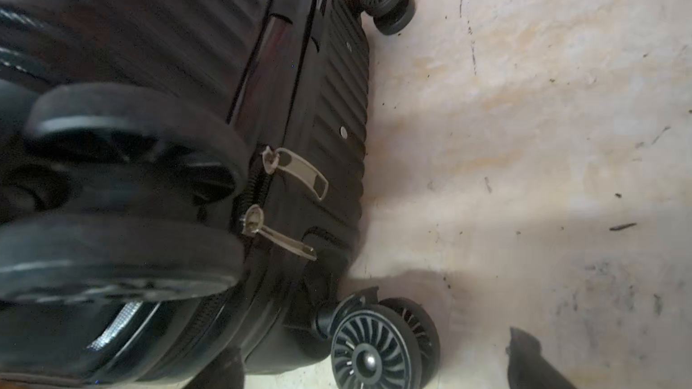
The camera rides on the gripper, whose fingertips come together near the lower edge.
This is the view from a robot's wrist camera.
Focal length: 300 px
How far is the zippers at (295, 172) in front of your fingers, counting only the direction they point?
4.2 in

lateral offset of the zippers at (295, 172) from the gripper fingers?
Left by 1.8 in

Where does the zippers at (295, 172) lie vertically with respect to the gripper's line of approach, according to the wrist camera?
Up by 0.8 in

